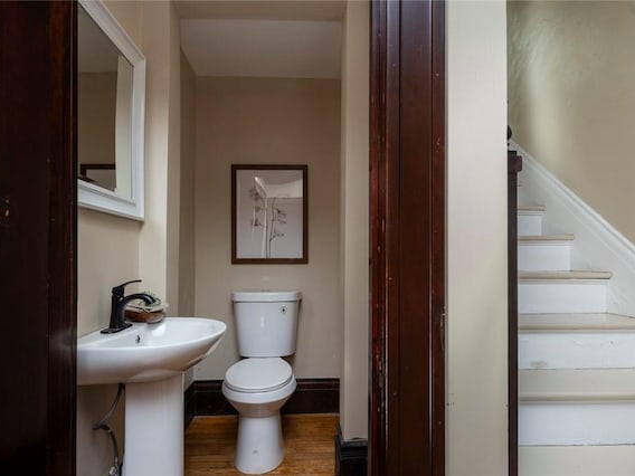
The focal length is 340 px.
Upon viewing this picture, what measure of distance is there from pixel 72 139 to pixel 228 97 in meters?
1.94

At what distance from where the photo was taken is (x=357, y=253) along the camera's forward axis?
162 centimetres

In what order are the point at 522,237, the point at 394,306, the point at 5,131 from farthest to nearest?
the point at 522,237, the point at 394,306, the point at 5,131

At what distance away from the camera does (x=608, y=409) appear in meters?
1.00

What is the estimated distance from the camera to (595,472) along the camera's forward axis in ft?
2.96

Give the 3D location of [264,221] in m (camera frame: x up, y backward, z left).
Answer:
(0.11, -2.33, 0.36)

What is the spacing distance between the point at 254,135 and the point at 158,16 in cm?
92

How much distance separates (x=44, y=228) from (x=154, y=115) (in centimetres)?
117

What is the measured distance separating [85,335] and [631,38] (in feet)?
7.58

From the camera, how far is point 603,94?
56.3 inches

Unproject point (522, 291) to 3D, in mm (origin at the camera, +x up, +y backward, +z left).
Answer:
(-161, -1038, -624)

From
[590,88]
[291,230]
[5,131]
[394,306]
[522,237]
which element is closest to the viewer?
[5,131]

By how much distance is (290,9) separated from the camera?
5.31 feet

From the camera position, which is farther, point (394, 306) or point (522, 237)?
point (522, 237)

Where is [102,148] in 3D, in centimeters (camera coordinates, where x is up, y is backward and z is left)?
(33, -124, 79)

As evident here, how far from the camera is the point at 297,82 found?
7.76 ft

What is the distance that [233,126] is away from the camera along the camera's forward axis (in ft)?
7.69

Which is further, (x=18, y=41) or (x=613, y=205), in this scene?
(x=613, y=205)

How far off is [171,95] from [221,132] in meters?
0.76

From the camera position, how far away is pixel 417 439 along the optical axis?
675 mm

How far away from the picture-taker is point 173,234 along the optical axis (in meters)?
1.62

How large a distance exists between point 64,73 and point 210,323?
1.00 m

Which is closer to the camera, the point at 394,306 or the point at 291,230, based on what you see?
the point at 394,306
